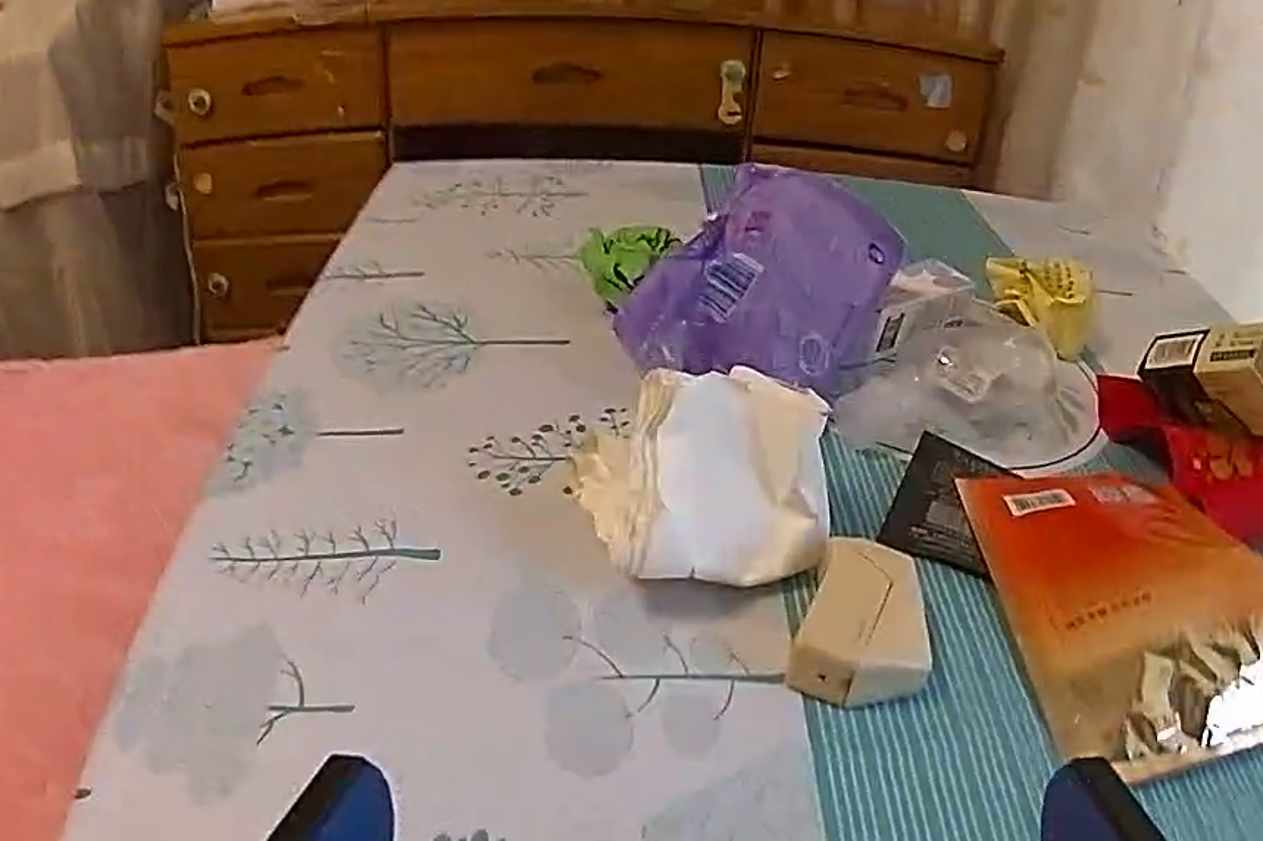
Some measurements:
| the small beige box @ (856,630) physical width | 5 cm |
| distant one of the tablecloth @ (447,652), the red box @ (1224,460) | the red box |
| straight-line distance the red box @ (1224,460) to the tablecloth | 37 cm |
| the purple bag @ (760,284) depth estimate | 40 cm |
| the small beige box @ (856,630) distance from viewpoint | 30 cm |
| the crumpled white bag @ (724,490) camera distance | 32 cm |
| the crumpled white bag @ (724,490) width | 10 cm |
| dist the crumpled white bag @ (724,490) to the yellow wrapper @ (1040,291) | 30 cm |
